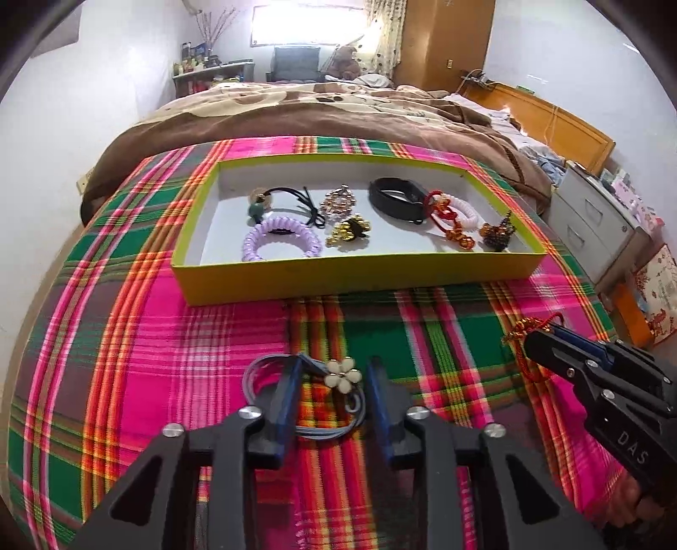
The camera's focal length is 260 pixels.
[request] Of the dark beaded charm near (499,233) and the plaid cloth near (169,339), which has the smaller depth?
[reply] plaid cloth
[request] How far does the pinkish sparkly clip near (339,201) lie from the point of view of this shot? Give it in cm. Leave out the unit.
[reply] 22.0
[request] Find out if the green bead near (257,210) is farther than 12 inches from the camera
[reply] no
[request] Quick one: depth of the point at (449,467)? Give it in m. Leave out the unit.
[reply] 0.052
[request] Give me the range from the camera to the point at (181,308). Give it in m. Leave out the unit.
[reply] 0.141
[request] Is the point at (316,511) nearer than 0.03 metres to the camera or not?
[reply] no
